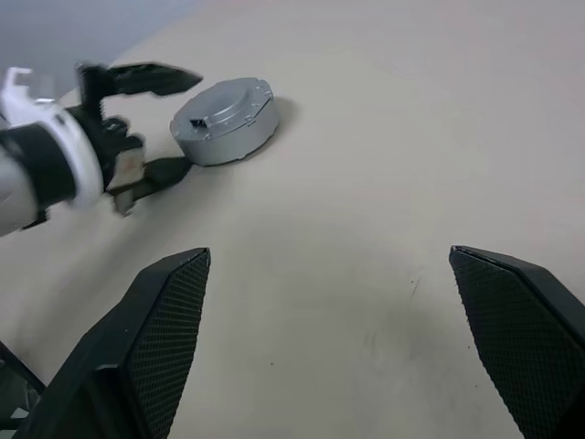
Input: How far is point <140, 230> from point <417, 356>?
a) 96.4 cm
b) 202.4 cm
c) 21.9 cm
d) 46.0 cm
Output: c
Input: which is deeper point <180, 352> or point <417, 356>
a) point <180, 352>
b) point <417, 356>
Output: b
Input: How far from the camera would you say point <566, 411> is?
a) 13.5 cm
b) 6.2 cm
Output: b
